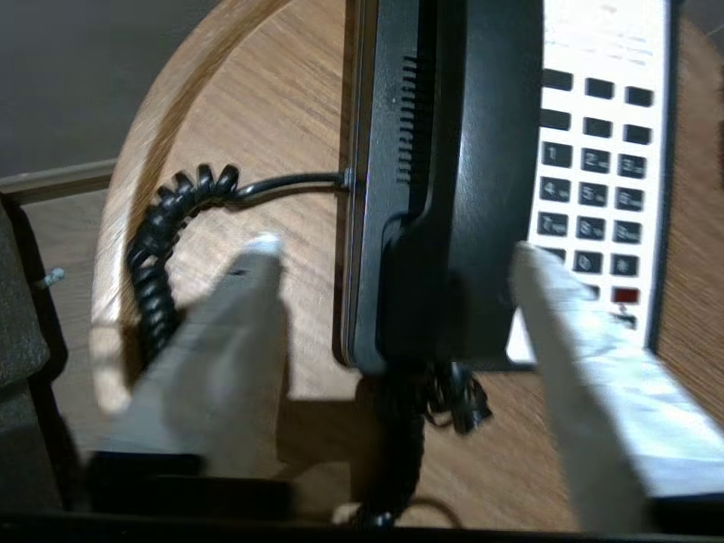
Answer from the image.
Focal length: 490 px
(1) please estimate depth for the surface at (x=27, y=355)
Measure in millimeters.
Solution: The surface at (x=27, y=355) sits about 551 mm away.
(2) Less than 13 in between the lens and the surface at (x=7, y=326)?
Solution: Nope.
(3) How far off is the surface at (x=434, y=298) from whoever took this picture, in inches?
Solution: That's 7.3 in.
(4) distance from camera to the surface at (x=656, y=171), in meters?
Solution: 0.244 m or so.
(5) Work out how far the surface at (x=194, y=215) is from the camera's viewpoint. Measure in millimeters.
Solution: Looks like 223 mm.
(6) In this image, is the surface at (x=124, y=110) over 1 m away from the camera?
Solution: Nope.
